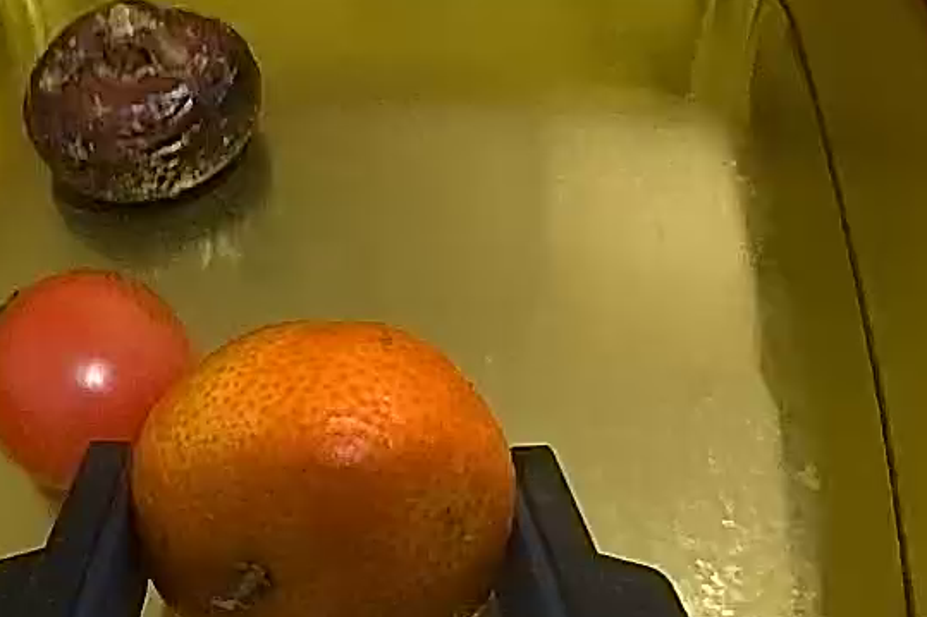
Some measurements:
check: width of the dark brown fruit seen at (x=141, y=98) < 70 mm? yes
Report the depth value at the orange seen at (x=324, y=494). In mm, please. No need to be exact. roughly 96 mm
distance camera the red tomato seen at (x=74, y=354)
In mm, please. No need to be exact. roughly 133 mm
